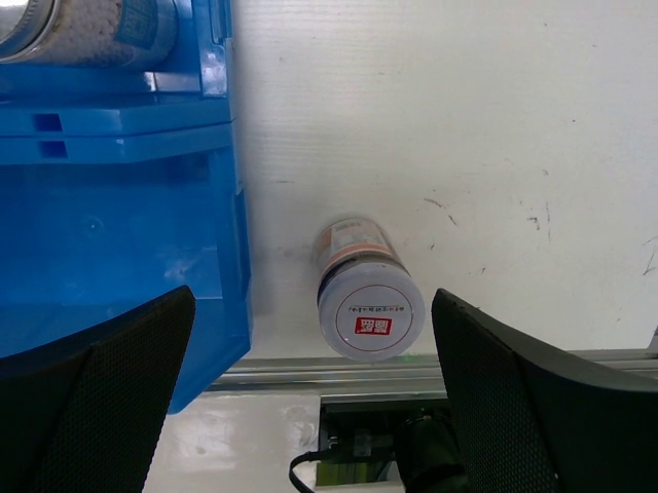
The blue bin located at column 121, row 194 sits 284 millimeters from the camera.
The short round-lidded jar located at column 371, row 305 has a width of 55 millimeters.
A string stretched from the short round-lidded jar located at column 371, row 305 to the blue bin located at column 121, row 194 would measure 193 millimeters.
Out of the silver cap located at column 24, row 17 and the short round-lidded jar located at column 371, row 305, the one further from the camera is the short round-lidded jar.
